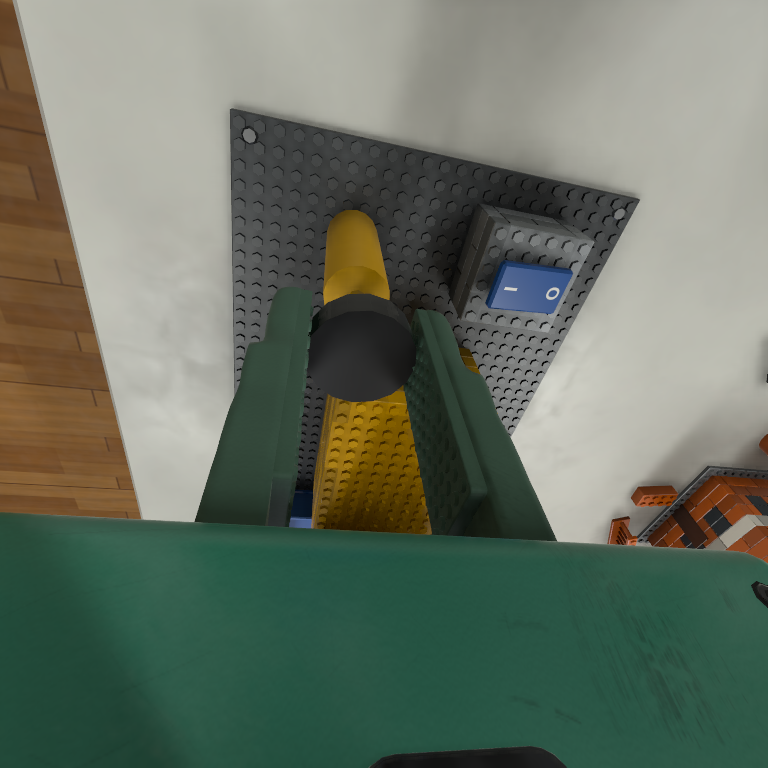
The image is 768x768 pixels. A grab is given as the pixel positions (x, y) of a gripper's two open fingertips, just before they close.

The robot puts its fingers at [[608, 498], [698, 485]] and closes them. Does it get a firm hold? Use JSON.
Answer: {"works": false, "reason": "blocked"}

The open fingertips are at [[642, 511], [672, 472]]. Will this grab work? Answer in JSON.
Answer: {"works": true}

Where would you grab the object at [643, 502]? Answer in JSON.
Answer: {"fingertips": [[641, 511], [661, 472]]}

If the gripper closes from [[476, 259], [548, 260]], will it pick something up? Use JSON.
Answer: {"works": false, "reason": "too_narrow"}

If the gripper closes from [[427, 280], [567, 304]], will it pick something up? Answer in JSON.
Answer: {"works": true}

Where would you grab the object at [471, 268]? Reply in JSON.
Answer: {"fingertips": [[479, 337], [553, 175]]}

